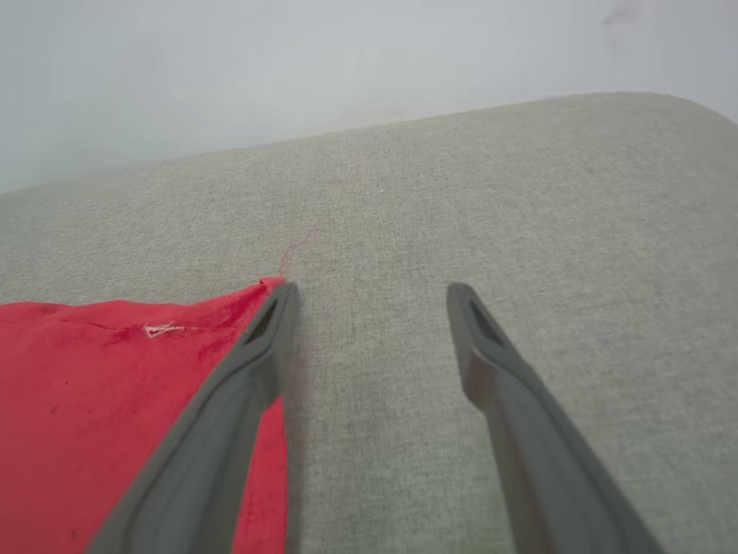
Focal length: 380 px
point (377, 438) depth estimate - 14 cm
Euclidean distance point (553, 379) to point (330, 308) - 10 cm
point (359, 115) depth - 49 cm
